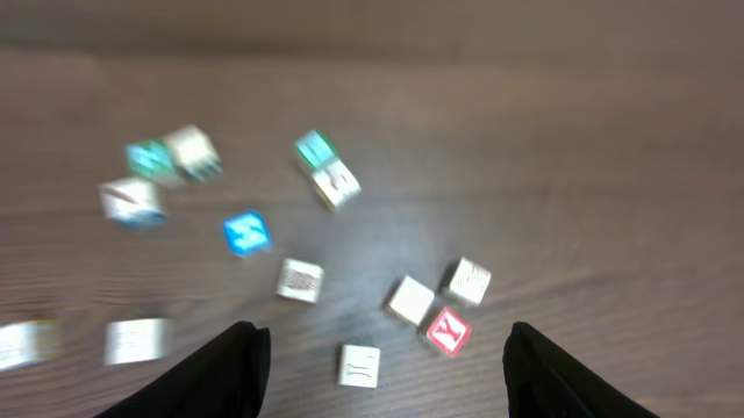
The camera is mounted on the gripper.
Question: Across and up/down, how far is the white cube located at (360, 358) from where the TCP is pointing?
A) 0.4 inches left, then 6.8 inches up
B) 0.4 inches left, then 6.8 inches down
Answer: B

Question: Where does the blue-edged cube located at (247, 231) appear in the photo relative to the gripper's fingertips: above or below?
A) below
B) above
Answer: B

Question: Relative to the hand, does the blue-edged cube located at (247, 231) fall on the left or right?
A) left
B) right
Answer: A

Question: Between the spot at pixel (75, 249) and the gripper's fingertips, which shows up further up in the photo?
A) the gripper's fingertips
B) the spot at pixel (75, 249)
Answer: B

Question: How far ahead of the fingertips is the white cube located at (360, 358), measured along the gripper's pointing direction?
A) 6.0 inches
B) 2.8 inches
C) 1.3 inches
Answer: A

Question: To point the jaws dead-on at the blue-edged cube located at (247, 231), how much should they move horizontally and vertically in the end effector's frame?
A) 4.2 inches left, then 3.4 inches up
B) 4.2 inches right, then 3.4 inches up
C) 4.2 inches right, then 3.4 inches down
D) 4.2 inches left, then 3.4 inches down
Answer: D

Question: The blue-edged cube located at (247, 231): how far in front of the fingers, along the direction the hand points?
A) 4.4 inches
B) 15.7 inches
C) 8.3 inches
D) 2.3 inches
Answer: C

